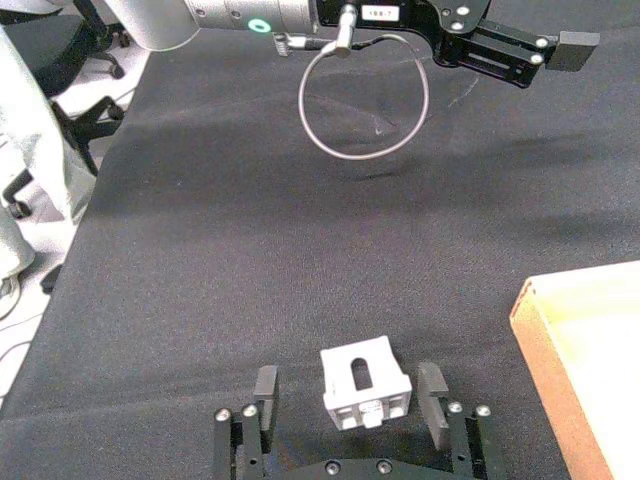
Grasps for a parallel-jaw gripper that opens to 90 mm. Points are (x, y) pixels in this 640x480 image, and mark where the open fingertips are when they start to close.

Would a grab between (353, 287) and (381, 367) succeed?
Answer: No

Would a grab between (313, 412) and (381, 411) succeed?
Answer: No

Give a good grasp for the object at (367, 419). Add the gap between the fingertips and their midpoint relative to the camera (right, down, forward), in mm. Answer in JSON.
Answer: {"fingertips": [[361, 377], [377, 443]], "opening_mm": 28, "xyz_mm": [22, 75, 174]}

